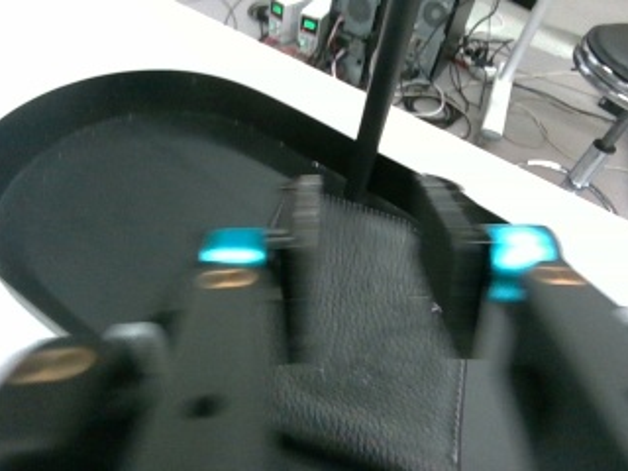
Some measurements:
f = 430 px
What's the camera's distance to the spot at (256, 299), in cm?
Answer:
7.1 centimeters
what is distance of the spot at (330, 330) to the camera
Measure in cm.
Answer:
17.4 centimeters
depth of the spot at (183, 26)
Measure in cm.
Answer:
33.4 centimeters
